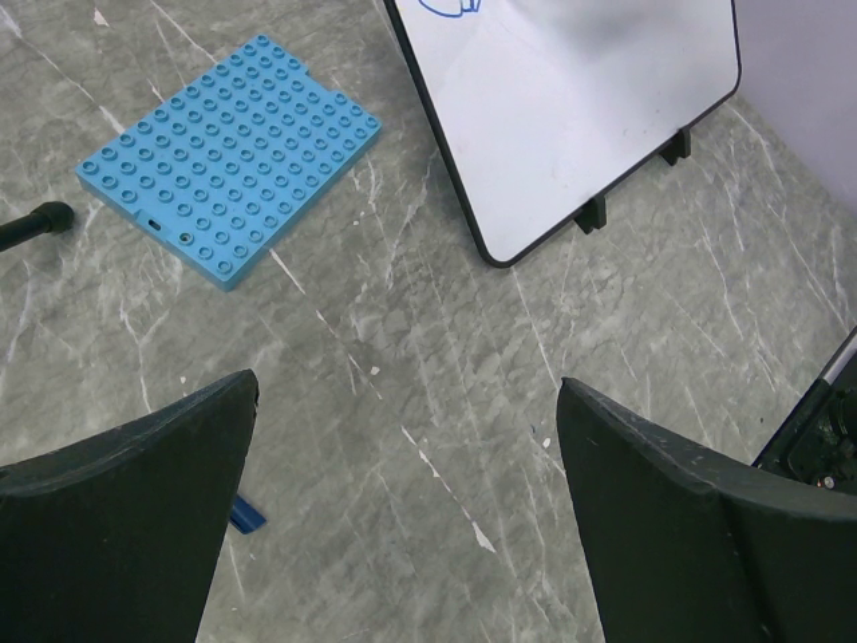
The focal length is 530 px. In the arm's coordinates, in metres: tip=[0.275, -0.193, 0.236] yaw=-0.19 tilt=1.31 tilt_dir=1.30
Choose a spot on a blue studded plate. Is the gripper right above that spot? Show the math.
Blue studded plate: at (224, 166)
Where the gripper would land: (322, 480)
Error right in the picture ≈ -0.093 m
Error up in the picture ≈ 0.210 m
Picture right, in the arm's axes = (cos(yaw), sin(yaw)) = (cos(-0.19), sin(-0.19)) = (0.982, -0.189)
Picture up, in the arm's axes = (-sin(yaw), cos(yaw)) = (0.189, 0.982)
Move = error right × picture right + error up × picture up = -0.093 × (0.982, -0.189) + 0.210 × (0.189, 0.982) = (-0.052, 0.224) m
New position = tip + move = (0.275, -0.193) + (-0.052, 0.224) = (0.223, 0.031) m
Distance to move = √((-0.052)² + 0.224²) = 0.230 m
Lined up (within 0.02 m)? 0.230 ≥ 0.02, so no
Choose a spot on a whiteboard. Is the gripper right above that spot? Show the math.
Whiteboard: at (549, 97)
Where the gripper would land: (322, 480)
Error right in the picture ≈ 0.141 m
Error up in the picture ≈ 0.288 m
Picture right, in the arm's axes = (cos(yaw), sin(yaw)) = (cos(-0.19), sin(-0.19)) = (0.982, -0.189)
Picture up, in the arm's axes = (-sin(yaw), cos(yaw)) = (0.189, 0.982)
Move = error right × picture right + error up × picture up = 0.141 × (0.982, -0.189) + 0.288 × (0.189, 0.982) = (0.193, 0.256) m
New position = tip + move = (0.275, -0.193) + (0.193, 0.256) = (0.468, 0.063) m
Distance to move = √(0.193² + 0.256²) = 0.321 m
Lined up (within 0.02 m)? 0.321 ≥ 0.02, so no
